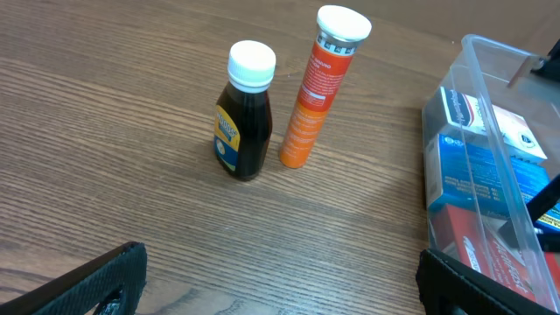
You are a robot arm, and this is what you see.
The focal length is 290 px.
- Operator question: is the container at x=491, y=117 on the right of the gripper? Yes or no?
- yes
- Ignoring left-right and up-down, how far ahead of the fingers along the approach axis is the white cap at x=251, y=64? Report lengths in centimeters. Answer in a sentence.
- To be level with the white cap at x=251, y=64, the gripper must still advance 11 centimeters.
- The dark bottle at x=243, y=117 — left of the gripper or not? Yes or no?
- yes
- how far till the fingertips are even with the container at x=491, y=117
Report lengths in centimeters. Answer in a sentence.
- Measured along the approach axis, the fingertips are short of the container at x=491, y=117 by 14 centimeters.
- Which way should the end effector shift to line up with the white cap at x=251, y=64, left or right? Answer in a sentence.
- Relative to my fingers, the white cap at x=251, y=64 is on my left.
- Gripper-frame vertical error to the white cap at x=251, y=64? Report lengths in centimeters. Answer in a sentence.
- The TCP, moving up or down in the gripper frame to center on the white cap at x=251, y=64, needs to go 5 centimeters up.
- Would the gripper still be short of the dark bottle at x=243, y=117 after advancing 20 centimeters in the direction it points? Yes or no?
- no
